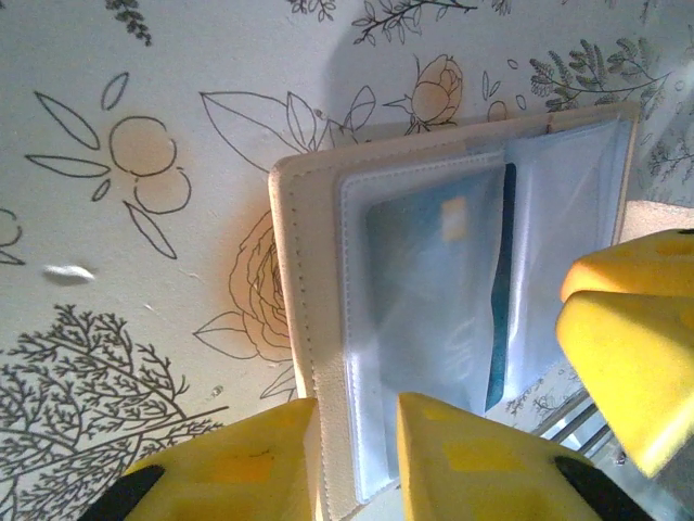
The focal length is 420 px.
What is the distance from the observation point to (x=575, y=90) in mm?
146

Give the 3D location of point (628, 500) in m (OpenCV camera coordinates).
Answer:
(0.035, 0.031, 0.053)

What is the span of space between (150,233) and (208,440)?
0.124 feet

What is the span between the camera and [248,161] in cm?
8.4

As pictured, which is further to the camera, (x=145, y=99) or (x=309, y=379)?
(x=309, y=379)

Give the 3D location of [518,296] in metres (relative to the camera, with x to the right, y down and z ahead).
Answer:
(0.059, 0.013, 0.149)

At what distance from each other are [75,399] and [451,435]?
0.067m

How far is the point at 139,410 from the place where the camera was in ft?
0.275

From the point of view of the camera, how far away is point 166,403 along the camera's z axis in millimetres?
87

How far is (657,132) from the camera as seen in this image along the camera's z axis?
0.642 ft

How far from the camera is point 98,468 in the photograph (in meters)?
0.082

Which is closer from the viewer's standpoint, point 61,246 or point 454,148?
point 61,246

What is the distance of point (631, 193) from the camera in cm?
19.6

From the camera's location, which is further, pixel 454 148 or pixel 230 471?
pixel 454 148

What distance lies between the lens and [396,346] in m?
0.118

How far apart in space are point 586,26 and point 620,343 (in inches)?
4.25

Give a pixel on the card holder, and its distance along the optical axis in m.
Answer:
(294, 322), 0.095 m

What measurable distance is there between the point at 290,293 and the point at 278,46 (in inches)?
1.96
